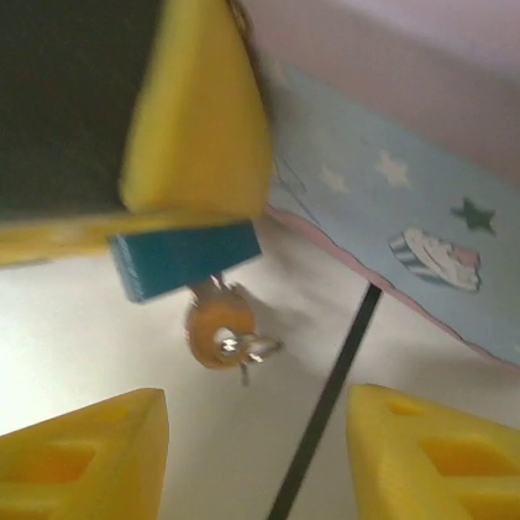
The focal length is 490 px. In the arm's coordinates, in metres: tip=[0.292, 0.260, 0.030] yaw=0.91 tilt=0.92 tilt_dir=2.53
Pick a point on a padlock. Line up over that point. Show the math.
Padlock: at (182, 257)
Spot straight below the gripper: (263, 422)
Gap right in the image ≈ -0.010 m
Gap up in the image ≈ 0.020 m
Image right, in the arm's axes = (cos(yaw), sin(yaw)) = (cos(0.91), sin(0.91)) = (0.614, 0.790)
Image up, in the arm's axes = (-sin(yaw), cos(yaw)) = (-0.790, 0.614)
Move = gap right × image right + gap up × image up = -0.010 × (0.614, 0.790) + 0.020 × (-0.790, 0.614) = (-0.022, 0.004) m
Goal = tip + move = (0.292, 0.260) + (-0.022, 0.004) = (0.270, 0.264) m
Length of the move = √((-0.022)² + 0.004²) = 0.022 m
Lined up to begin with (within 0.02 m)? 0.022 ≥ 0.02, so no
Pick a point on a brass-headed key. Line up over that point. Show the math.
Brass-headed key: at (219, 326)
Spot straight below the gripper: (263, 422)
Gap right in the image ≈ -0.006 m
Gap up in the image ≈ 0.013 m
Image right, in the arm's axes = (cos(yaw), sin(yaw)) = (cos(0.91), sin(0.91)) = (0.614, 0.790)
Image up, in the arm's axes = (-sin(yaw), cos(yaw)) = (-0.790, 0.614)
Move = gap right × image right + gap up × image up = -0.006 × (0.614, 0.790) + 0.013 × (-0.790, 0.614) = (-0.014, 0.003) m
Goal = tip + move = (0.292, 0.260) + (-0.014, 0.003) = (0.278, 0.263) m
Length of the move = √((-0.014)² + 0.003²) = 0.014 m
Lined up to begin with (within 0.02 m)? 0.014 < 0.02, so yes
